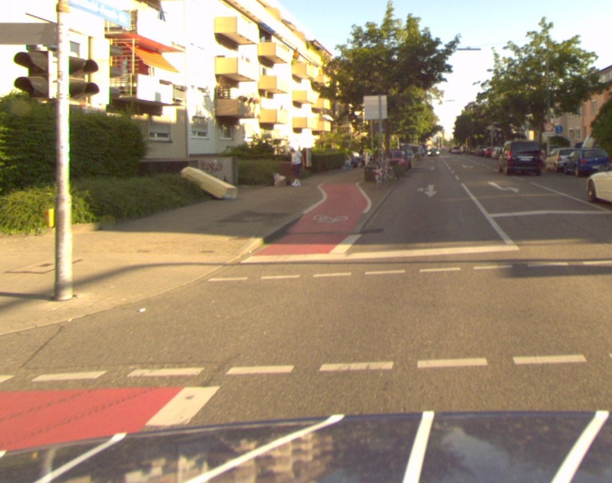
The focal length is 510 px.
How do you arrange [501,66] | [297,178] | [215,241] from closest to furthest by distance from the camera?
[215,241] → [297,178] → [501,66]

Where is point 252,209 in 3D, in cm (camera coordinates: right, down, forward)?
(-132, -93, 1504)

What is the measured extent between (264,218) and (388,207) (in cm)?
395

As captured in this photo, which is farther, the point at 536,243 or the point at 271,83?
the point at 271,83

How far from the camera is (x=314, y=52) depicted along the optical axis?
58080 millimetres

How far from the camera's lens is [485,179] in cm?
2201

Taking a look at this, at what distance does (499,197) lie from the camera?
585 inches

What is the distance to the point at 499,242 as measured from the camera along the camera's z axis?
8380 millimetres

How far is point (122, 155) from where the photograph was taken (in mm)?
16745

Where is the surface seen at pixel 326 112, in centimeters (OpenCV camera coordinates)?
(287, -1689, 6702)

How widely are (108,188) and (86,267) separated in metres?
4.88

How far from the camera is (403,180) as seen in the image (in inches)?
1024

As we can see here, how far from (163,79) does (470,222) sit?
22.5 m

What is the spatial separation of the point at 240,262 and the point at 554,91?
104 feet

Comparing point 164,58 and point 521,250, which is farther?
point 164,58

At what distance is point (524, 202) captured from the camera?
13051mm

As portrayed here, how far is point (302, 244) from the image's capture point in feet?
35.5

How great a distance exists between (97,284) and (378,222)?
6.75 meters

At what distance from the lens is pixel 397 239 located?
1031 cm

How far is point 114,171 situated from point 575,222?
12.9 metres

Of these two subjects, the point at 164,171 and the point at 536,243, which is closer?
the point at 536,243

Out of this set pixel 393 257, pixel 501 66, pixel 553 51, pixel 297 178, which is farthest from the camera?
pixel 501 66

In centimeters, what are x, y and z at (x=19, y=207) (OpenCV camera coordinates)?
(-522, -76, 1140)
